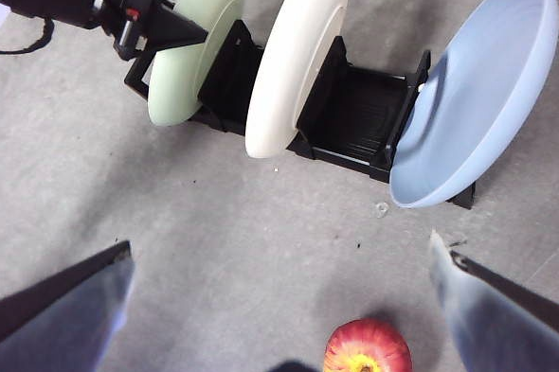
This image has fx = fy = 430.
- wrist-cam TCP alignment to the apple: 0.063 m right, then 0.180 m down
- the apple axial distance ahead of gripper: 0.140 m
